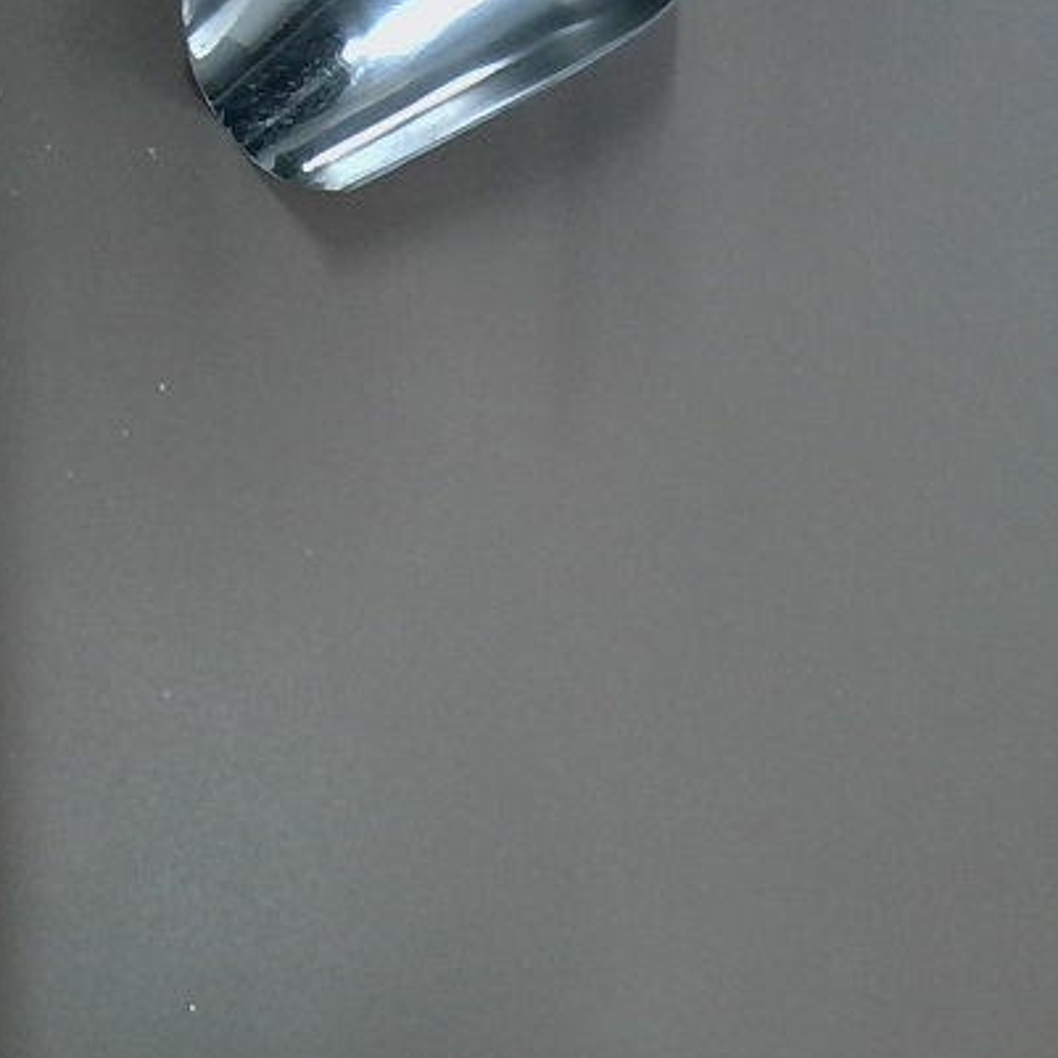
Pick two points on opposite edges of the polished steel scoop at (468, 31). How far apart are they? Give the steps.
Actual size ~ 11.7 cm
Edge pixels: (180, 31), (642, 31)
Size in pixels = 642 - 180 = 462 px
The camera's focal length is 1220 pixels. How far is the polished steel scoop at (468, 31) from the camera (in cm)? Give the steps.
Depth = focal length * actual size / size in pixels = 1220 * 11.7 / 462 = 30.9 cm
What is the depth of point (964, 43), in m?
0.345
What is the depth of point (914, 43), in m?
0.344
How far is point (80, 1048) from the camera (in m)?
0.354
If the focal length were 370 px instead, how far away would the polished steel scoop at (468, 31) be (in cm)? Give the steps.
Depth = focal length * actual size / size in pixels = 370 * 11.7 / 462 = 9.4 cm
